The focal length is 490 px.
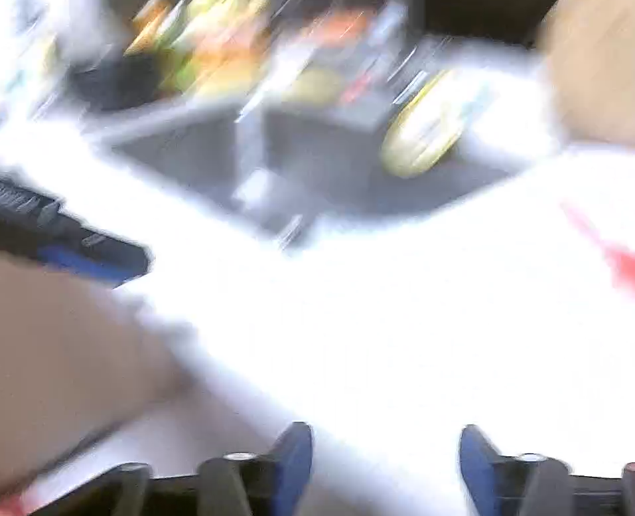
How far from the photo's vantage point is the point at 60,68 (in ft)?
3.385

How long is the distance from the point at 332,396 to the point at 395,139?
51.3 cm

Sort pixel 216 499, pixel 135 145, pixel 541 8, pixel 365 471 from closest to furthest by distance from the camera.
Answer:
pixel 216 499, pixel 365 471, pixel 541 8, pixel 135 145

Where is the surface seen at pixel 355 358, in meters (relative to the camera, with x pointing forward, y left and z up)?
(0.265, -0.021, -0.055)

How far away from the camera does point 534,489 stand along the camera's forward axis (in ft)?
0.240

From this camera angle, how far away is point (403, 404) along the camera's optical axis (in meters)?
0.236

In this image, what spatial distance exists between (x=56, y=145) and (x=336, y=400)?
770 millimetres

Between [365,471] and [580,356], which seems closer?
[365,471]

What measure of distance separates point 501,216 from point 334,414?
0.876 ft

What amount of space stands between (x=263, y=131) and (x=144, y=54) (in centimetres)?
28.8

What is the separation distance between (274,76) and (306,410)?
37.45 inches

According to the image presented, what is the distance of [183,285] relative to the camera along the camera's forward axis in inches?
13.39

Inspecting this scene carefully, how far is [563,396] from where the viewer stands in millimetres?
229

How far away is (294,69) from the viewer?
999mm

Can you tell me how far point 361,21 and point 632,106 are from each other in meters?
0.547

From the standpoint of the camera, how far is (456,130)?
0.614 metres

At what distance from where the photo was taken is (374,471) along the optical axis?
0.203m

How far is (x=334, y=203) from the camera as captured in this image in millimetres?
867

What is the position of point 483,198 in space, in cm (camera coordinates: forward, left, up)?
(44.9, -15.5, 5.9)

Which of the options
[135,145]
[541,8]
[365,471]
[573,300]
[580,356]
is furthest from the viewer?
[135,145]

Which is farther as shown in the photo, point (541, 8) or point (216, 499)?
point (541, 8)

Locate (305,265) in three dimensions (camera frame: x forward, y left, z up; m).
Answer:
(0.350, 0.008, -0.005)

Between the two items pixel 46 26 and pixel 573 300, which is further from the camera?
pixel 46 26
